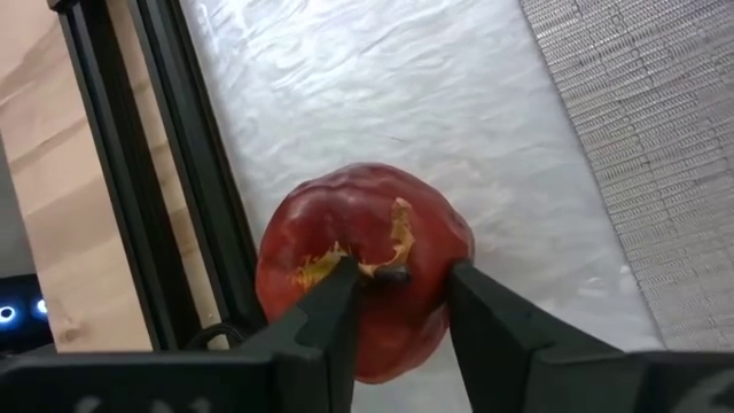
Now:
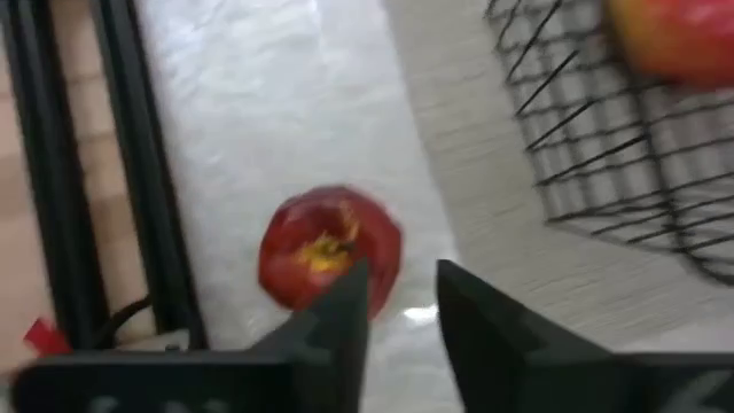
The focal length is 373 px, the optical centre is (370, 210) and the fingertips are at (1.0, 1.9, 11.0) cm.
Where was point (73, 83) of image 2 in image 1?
[139, 90]
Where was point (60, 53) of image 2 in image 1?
[121, 60]
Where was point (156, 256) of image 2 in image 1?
[223, 272]
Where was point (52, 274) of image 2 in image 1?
[140, 293]
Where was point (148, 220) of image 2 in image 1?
[209, 232]
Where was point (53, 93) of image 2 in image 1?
[120, 107]
